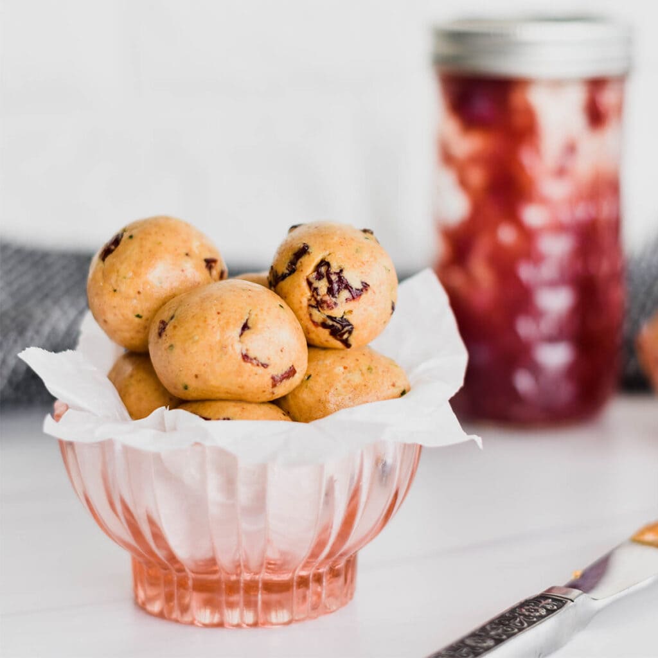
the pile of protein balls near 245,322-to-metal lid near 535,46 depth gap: 6.8 in
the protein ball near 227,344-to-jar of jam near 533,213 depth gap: 7.6 in
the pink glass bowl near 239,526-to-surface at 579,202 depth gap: 7.7 in
